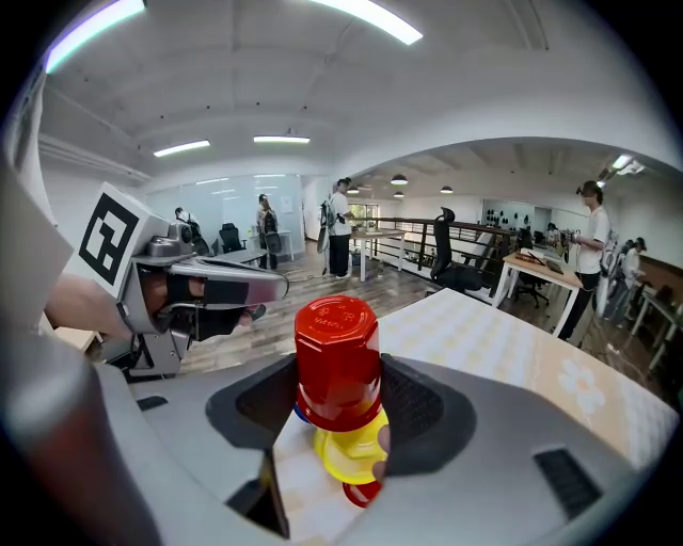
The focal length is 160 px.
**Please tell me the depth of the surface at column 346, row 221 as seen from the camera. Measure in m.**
2.349

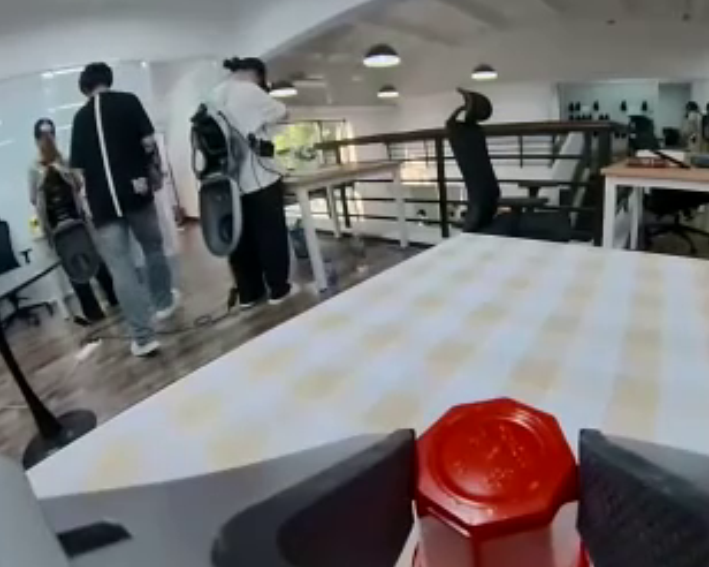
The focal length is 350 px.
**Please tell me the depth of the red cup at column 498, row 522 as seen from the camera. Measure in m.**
0.071

